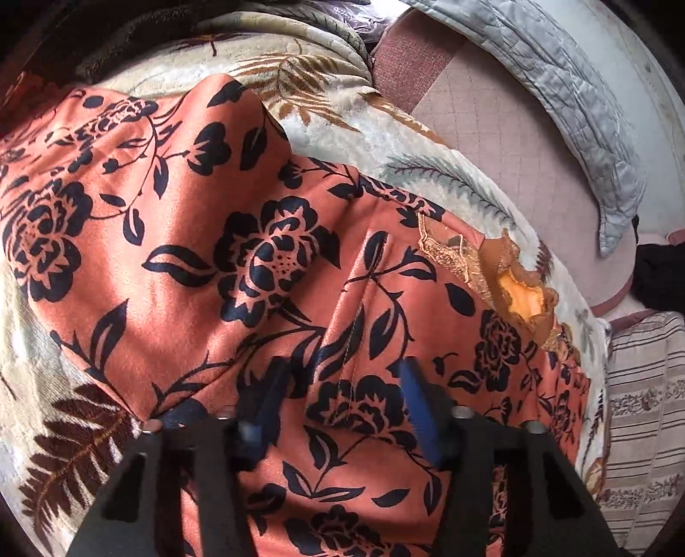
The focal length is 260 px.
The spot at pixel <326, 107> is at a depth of 0.200 m.
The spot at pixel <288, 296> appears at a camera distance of 0.128 m.
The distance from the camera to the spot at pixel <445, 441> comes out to 0.067 m.
